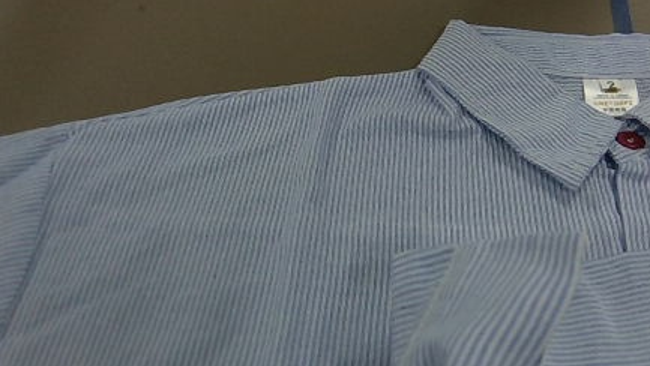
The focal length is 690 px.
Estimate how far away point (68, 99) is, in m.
0.349
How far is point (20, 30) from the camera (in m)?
0.386
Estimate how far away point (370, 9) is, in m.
0.400
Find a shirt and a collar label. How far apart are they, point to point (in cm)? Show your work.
Shirt: pixel (143, 297), depth ≈ 27.2 cm
Collar label: pixel (610, 96), depth ≈ 35.2 cm
Gap in the image plane ≈ 22.6 cm
Depth gap = 35.2 - 27.2 = 8.0 cm
Total distance = sqrt(gap in the image plane^2 + depth gap^2) = sqrt(22.6^2 + 8.0^2) = 24.0 cm
